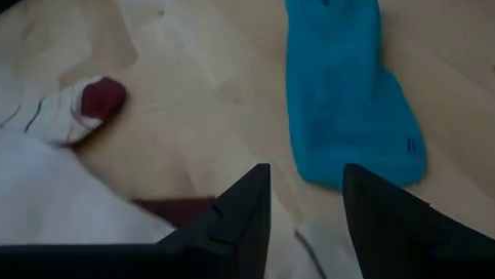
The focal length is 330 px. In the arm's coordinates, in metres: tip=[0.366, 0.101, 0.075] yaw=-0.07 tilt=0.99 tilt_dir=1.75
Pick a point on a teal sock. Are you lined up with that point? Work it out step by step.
Teal sock: at (348, 133)
Spot straight below the gripper: (349, 235)
Error right in the picture ≈ 0.007 m
Error up in the picture ≈ 0.053 m
Picture right, in the arm's axes = (cos(yaw), sin(yaw)) = (cos(-0.07), sin(-0.07)) = (0.998, -0.070)
Picture up, in the arm's axes = (-sin(yaw), cos(yaw)) = (0.070, 0.998)
Move = error right × picture right + error up × picture up = 0.007 × (0.998, -0.070) + 0.053 × (0.070, 0.998) = (0.011, 0.052) m
Goal = tip + move = (0.366, 0.101) + (0.011, 0.052) = (0.377, 0.153) m
Length of the move = √(0.011² + 0.052²) = 0.053 m
Lined up (within 0.02 m)? 0.053 ≥ 0.02, so no
